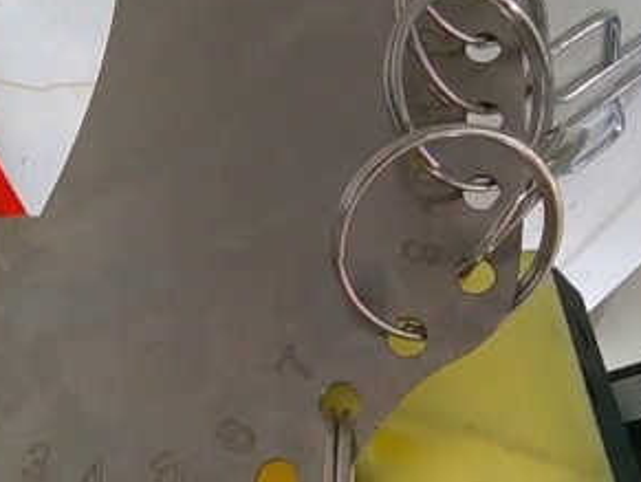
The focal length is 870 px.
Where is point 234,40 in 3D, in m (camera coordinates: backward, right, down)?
(-0.123, -0.012, -0.028)

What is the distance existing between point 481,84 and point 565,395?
0.123 ft

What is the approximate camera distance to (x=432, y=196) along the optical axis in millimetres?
102

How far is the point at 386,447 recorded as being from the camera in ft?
0.327

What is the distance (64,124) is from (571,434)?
0.625ft

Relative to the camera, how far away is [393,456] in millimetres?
99

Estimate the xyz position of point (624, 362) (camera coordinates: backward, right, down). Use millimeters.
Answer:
(-717, 253, 101)

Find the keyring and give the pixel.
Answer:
[340,245]

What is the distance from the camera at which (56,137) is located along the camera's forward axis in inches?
9.89

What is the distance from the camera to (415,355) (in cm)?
10.0

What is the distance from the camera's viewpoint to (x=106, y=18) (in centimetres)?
23.0

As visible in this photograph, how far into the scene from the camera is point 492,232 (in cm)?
9.9

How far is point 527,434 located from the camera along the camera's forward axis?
97mm
